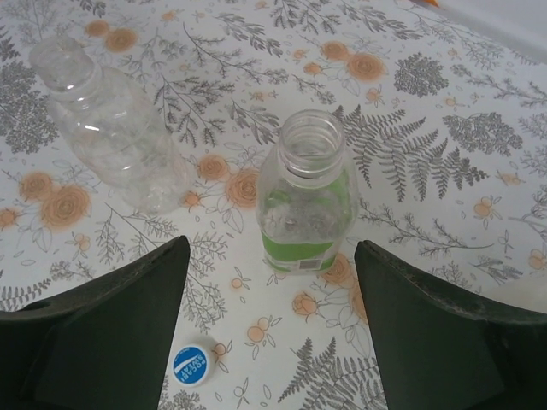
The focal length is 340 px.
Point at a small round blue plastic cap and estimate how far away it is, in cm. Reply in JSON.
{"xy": [191, 365], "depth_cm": 24.1}
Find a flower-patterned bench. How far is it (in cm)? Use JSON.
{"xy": [461, 213], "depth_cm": 29.7}
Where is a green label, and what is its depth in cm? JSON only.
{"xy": [295, 251], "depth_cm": 20.3}
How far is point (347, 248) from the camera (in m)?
0.288
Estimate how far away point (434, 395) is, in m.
0.077
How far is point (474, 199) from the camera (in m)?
0.302
